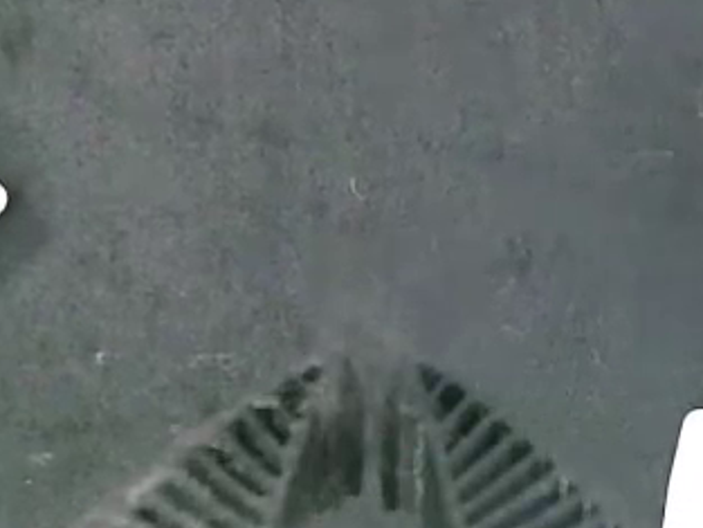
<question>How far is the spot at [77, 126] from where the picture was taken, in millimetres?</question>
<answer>Measured from the camera, the spot at [77, 126] is 234 mm away.</answer>
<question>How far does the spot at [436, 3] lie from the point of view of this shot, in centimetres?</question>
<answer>The camera sees the spot at [436, 3] at a depth of 22.6 cm.</answer>
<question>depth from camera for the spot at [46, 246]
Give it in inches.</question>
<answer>The spot at [46, 246] has a depth from the camera of 9.2 in.</answer>
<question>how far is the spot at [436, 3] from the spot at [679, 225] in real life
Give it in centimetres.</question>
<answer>The spot at [679, 225] and the spot at [436, 3] sit about 7.3 cm from each other.</answer>
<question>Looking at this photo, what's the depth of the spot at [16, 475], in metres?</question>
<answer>The depth of the spot at [16, 475] is 0.234 m.</answer>
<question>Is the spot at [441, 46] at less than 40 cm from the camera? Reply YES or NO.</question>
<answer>YES</answer>
